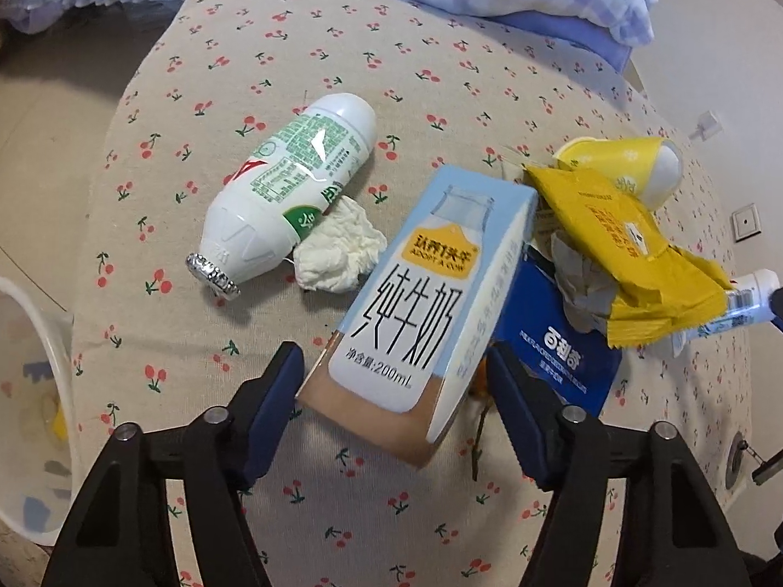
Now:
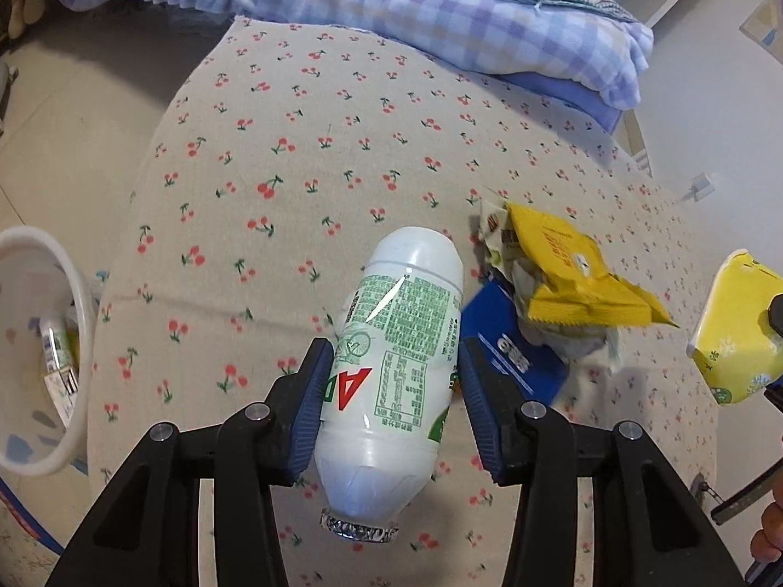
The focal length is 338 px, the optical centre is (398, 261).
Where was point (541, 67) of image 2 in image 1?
[542, 4]
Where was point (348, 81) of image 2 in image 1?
[322, 39]
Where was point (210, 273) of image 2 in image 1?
[180, 301]
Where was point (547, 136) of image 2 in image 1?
[558, 80]
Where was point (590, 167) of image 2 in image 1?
[607, 112]
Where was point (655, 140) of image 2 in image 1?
[653, 80]
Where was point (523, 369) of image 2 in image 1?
[574, 365]
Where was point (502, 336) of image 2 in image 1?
[549, 330]
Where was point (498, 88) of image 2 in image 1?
[497, 31]
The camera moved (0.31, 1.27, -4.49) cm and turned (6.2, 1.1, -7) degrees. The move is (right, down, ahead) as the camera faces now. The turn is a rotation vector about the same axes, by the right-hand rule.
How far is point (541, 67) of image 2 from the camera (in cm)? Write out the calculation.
Same point in image 1: (542, 4)
Lens distortion: too large to triangulate
Depth by eye ~ 29.2 cm
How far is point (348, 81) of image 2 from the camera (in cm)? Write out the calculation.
Same point in image 1: (322, 39)
Lens distortion: too large to triangulate
Depth by eye ~ 26.1 cm
